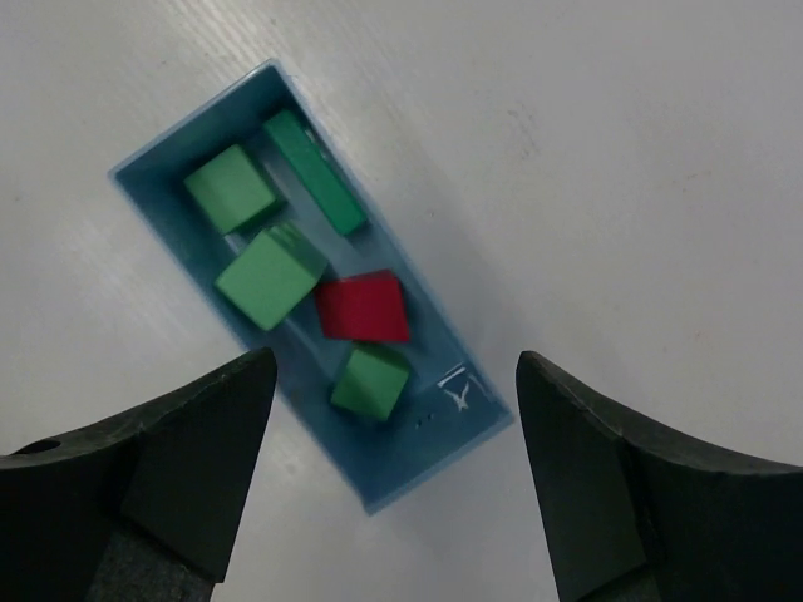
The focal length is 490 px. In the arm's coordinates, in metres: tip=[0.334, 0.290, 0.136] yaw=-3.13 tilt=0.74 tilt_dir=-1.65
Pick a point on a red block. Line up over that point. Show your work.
Red block: at (360, 307)
Spot straight below the gripper: (386, 315)
Gap right in the picture ≈ -0.012 m
Gap up in the picture ≈ 0.003 m
Picture right, in the arm's axes = (cos(yaw), sin(yaw)) = (cos(-3.13), sin(-3.13)) = (-1.000, -0.012)
Picture up, in the arm's axes = (-sin(yaw), cos(yaw)) = (0.012, -1.000)
Move = gap right × picture right + gap up × picture up = -0.012 × (-1.000, -0.012) + 0.003 × (0.012, -1.000) = (0.012, -0.003) m
Goal = tip + move = (0.334, 0.290) + (0.012, -0.003) = (0.346, 0.287) m
Distance to move = √(0.012² + (-0.003)²) = 0.012 m
Lined up already (within 0.02 m)? 0.012 < 0.02, so yes
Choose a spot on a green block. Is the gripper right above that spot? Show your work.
Green block: at (316, 174)
Spot straight below the gripper: (386, 315)
Gap right in the picture ≈ -0.030 m
Gap up in the picture ≈ 0.063 m
Picture right, in the arm's axes = (cos(yaw), sin(yaw)) = (cos(-3.13), sin(-3.13)) = (-1.000, -0.012)
Picture up, in the arm's axes = (-sin(yaw), cos(yaw)) = (0.012, -1.000)
Move = gap right × picture right + gap up × picture up = -0.030 × (-1.000, -0.012) + 0.063 × (0.012, -1.000) = (0.031, -0.063) m
Goal = tip + move = (0.334, 0.290) + (0.031, -0.063) = (0.365, 0.227) m
Distance to move = √(0.031² + (-0.063)²) = 0.070 m
Lined up (within 0.02 m)? 0.070 ≥ 0.02, so no
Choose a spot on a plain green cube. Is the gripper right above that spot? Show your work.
Plain green cube: at (232, 193)
Spot straight below the gripper: (386, 315)
Gap right in the picture ≈ -0.068 m
Gap up in the picture ≈ 0.056 m
Picture right, in the arm's axes = (cos(yaw), sin(yaw)) = (cos(-3.13), sin(-3.13)) = (-1.000, -0.012)
Picture up, in the arm's axes = (-sin(yaw), cos(yaw)) = (0.012, -1.000)
Move = gap right × picture right + gap up × picture up = -0.068 × (-1.000, -0.012) + 0.056 × (0.012, -1.000) = (0.069, -0.055) m
Goal = tip + move = (0.334, 0.290) + (0.069, -0.055) = (0.403, 0.235) m
Distance to move = √(0.069² + (-0.055)²) = 0.088 m
Lined up (within 0.02 m)? 0.088 ≥ 0.02, so no
